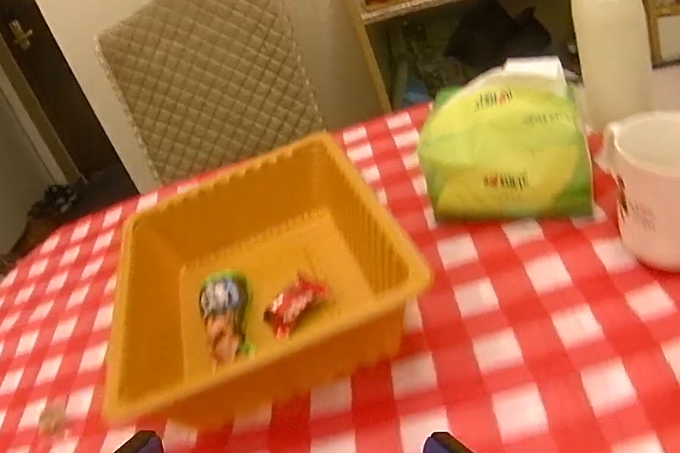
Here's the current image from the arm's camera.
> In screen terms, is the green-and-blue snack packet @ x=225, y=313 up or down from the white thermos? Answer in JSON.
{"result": "down"}
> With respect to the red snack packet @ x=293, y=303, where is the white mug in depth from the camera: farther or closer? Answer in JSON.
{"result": "closer"}
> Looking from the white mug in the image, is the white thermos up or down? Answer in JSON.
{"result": "up"}
